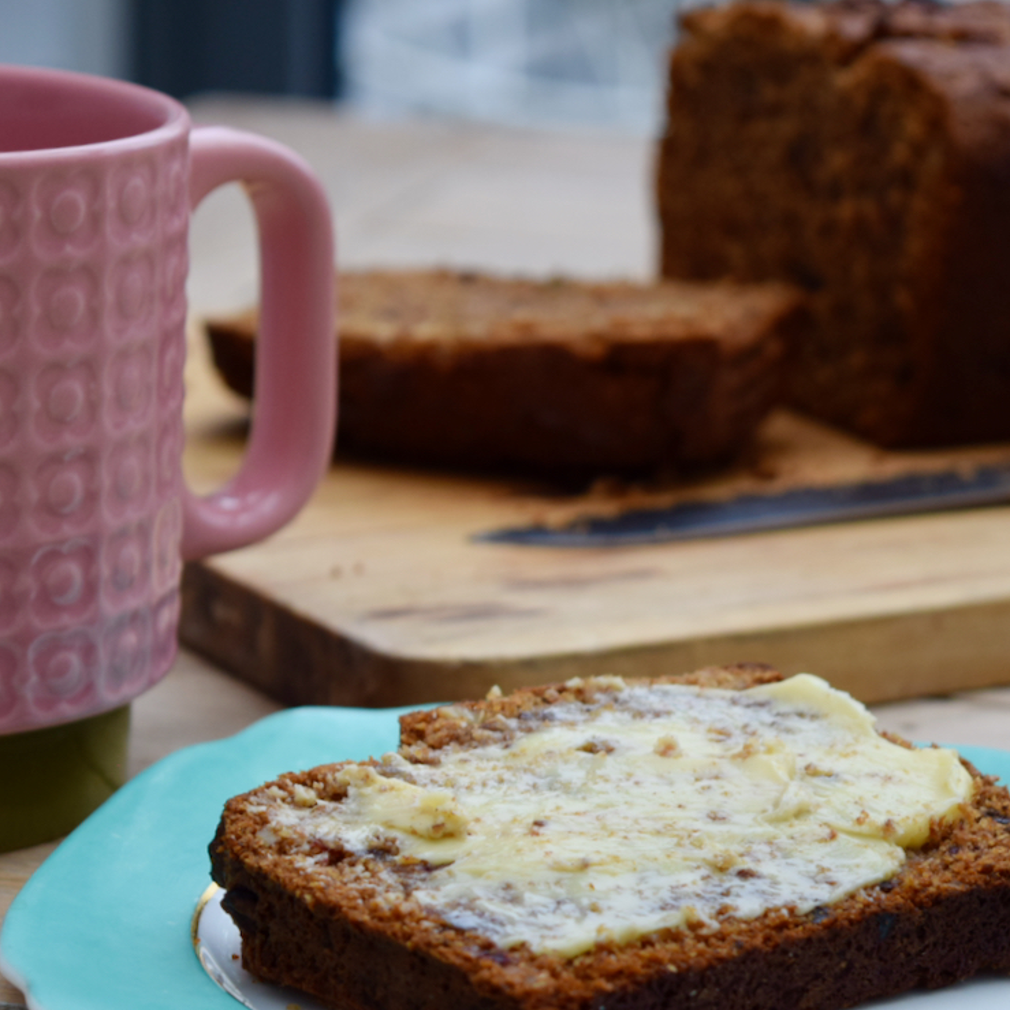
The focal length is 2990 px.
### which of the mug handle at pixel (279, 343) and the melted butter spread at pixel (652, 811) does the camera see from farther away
The mug handle.

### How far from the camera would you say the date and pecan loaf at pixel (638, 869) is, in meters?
Around 0.387 meters.

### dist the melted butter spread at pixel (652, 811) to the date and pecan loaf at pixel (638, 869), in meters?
Around 0.017 meters.

